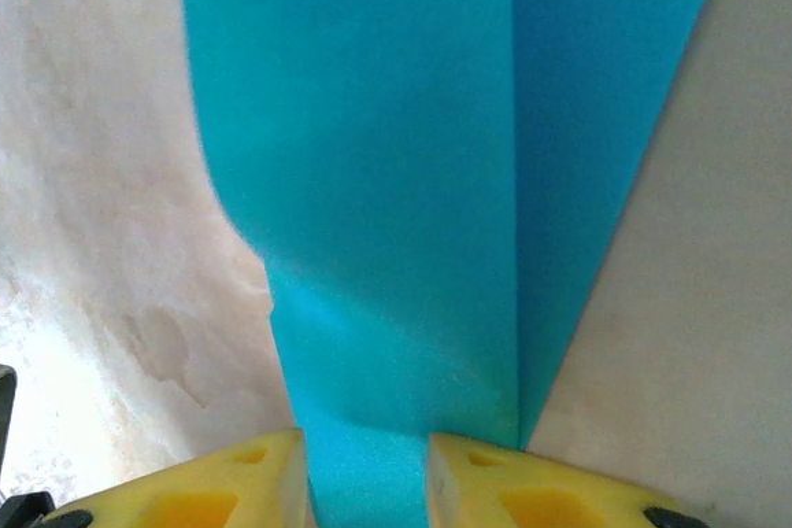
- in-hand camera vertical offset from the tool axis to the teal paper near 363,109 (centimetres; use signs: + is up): +6
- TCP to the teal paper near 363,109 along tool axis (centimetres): 1
